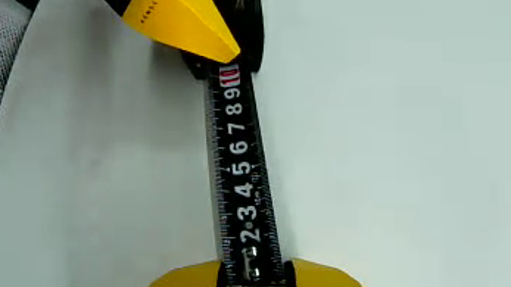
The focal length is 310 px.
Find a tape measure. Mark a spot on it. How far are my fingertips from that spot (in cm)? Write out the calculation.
Where the fingertips would meet: pixel (265, 248), depth ≈ 12.5 cm
Tape measure: pixel (251, 258), depth ≈ 10.7 cm
Ahead = object depth - fingertip depth = 10.7 - 12.5 = -1.8 cm
Right of the fingertips ≈ -0.6 cm
Down from the fingertips ≈ -0.5 cm
Total distance = sqrt(ahead^2 + right^2 + down^2) = sqrt((-1.8)^2 + (-0.6)^2 + (-0.5)^2) = 2.0 cm
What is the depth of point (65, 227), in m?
0.14
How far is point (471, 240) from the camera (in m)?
0.12
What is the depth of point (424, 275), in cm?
11.5
